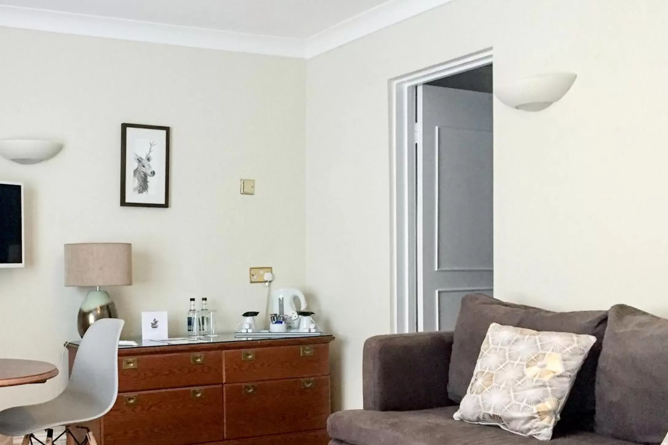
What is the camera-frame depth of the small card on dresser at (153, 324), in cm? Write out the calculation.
Edges: (155, 311), (155, 341)
Actual span parallel to the image plane ≈ 16.5 cm
Span in pixels = 341 - 311 = 30 px
Focal length ≈ 840 px
Depth = focal length · actual span / span in pixels = 840 · 16.5 / 30 = 462.0 cm
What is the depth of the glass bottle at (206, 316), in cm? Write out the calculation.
Edges: (205, 297), (205, 336)
Actual span parallel to the image plane ≈ 22.8 cm
Span in pixels = 336 - 297 = 39 px
Depth = focal length · actual span / span in pixels = 840 · 22.8 / 39 = 491.1 cm
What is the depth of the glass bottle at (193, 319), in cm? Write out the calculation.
Edges: (192, 297), (192, 337)
Actual span parallel to the image plane ≈ 22.9 cm
Span in pixels = 337 - 297 = 40 px
Depth = focal length · actual span / span in pixels = 840 · 22.9 / 40 = 480.9 cm
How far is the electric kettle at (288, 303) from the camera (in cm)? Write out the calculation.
Edges: (269, 303), (307, 303)
Actual span parallel to the image plane ≈ 23.0 cm
Span in pixels = 307 - 269 = 38 px
Depth = focal length · actual span / span in pixels = 840 · 23.0 / 38 = 508.4 cm
